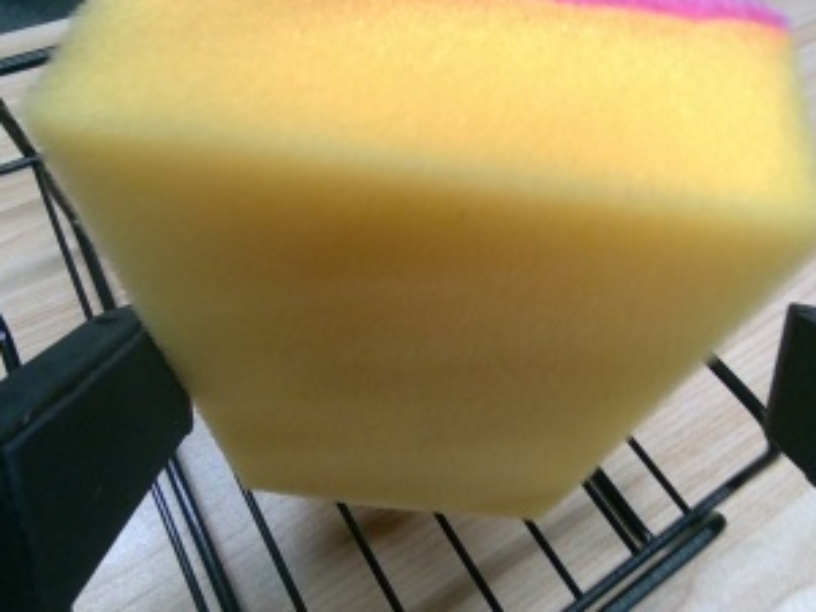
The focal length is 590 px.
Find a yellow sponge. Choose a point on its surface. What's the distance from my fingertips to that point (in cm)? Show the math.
Where the fingertips would meet: at (466, 325), depth ~ 11.4 cm
Yellow sponge: at (439, 246), depth ~ 5.0 cm
Forward = object depth - fingertip depth = 5.0 - 11.4 = -6.4 cm
Right of the fingertips ~ -0.8 cm
Down from the fingertips ~ -1.1 cm
Total distance = sqrt(forward**2 + right**2 + down**2) = sqrt((-6.4)**2 + (-0.8)**2 + (-1.1)**2) = 6.5 cm
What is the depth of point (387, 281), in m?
0.060
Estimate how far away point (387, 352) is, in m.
0.063
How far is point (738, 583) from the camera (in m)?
0.164
